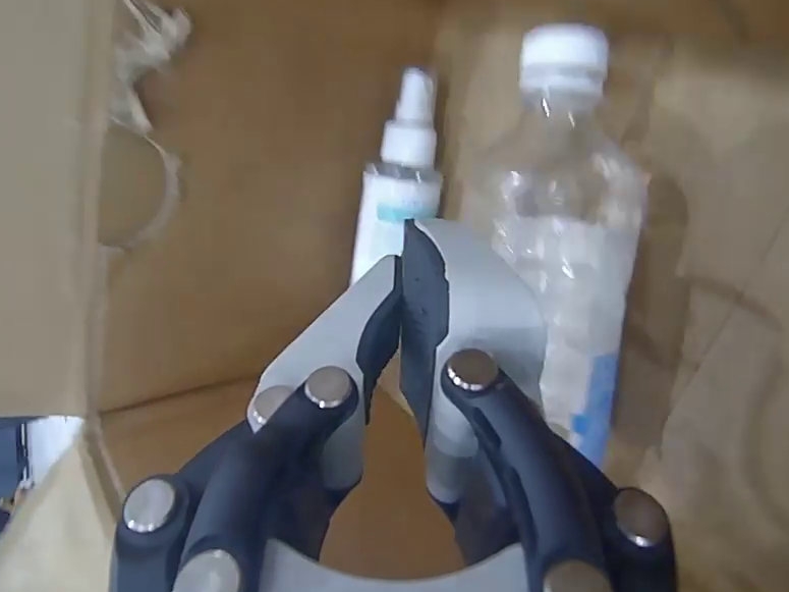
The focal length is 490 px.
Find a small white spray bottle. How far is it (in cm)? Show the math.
Location: (403, 185)
Edges: (365, 172), (440, 182)
Size in pixels = √((440 − 365)² + (182 − 172)²) = 76 px
True size ≈ 3.7 cm
Distance from the camera = focal length × true size ÷ size in pixels = 490 × 3.7 ÷ 76 = 23.9 cm
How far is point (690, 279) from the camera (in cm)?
17.5
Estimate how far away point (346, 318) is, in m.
0.108
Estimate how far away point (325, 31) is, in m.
0.216
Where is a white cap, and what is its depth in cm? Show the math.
Location: (407, 137)
Edges: (406, 165), (420, 69)
Size in pixels = √((420 − 406)² + (165 − 69)²) = 97 px
True size ≈ 4.7 cm
Distance from the camera = focal length × true size ÷ size in pixels = 490 × 4.7 ÷ 97 = 23.7 cm
